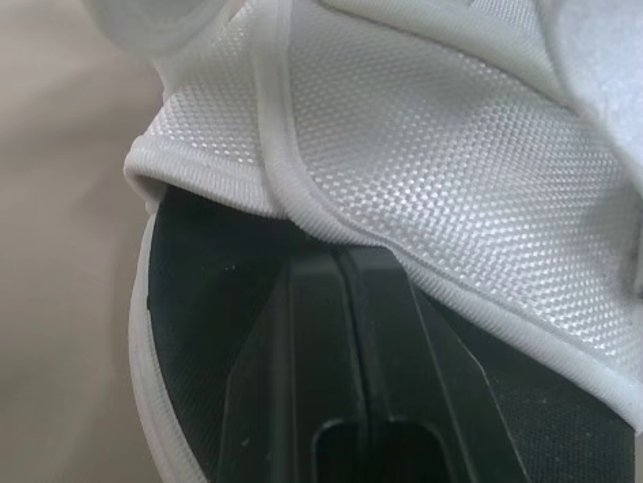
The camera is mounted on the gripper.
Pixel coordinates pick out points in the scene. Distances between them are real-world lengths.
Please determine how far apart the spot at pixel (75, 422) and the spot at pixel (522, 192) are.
8.8 centimeters
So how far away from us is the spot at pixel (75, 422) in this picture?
8.9 centimeters
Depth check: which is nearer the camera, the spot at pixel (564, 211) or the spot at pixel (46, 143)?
the spot at pixel (564, 211)
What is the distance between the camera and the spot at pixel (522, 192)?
9.7 centimeters
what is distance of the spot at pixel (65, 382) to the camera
9.3 centimeters
